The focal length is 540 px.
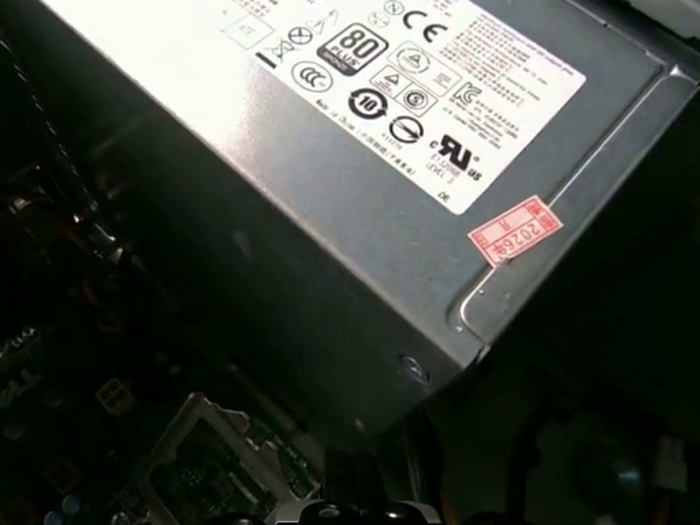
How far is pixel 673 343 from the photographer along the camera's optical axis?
18.7 centimetres

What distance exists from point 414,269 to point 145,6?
0.231 feet

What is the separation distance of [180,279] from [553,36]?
141 mm

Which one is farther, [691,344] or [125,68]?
[691,344]

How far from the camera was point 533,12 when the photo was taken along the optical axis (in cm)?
11.0

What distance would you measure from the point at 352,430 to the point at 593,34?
0.12m

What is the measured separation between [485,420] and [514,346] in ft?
0.12

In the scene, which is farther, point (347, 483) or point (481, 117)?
point (347, 483)

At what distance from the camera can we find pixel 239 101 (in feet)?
0.30

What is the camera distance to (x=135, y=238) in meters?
0.20

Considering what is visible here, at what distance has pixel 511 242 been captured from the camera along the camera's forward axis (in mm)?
86

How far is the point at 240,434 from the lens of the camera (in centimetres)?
20.3

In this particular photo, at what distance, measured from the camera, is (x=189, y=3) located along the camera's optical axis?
9.9cm

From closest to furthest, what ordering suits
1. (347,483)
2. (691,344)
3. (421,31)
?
(421,31), (347,483), (691,344)

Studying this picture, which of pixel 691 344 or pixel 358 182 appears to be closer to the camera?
pixel 358 182

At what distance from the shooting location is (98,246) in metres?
0.23

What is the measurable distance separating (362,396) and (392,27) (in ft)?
0.26

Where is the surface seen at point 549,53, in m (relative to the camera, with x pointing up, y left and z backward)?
(0.040, -0.038, -0.105)

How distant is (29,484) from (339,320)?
0.15 m

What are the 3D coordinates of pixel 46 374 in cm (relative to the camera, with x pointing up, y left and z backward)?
(-4.4, 11.7, -20.0)

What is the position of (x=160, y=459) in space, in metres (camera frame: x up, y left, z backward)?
(-0.073, 0.070, -0.195)

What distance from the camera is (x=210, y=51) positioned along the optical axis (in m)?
0.10

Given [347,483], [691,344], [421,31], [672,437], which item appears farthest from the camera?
[672,437]
